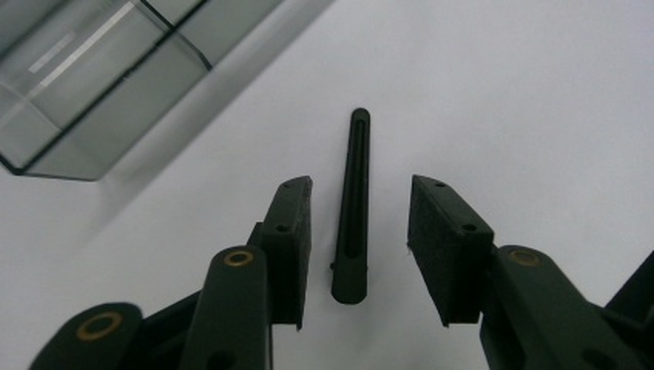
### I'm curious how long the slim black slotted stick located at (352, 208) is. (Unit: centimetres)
7.9 cm

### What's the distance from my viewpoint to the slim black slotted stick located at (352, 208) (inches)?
5.3 in

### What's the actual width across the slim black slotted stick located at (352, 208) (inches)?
0.4 in

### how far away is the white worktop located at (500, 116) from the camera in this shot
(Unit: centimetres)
14.7 cm

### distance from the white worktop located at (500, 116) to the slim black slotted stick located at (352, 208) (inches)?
3.1 in

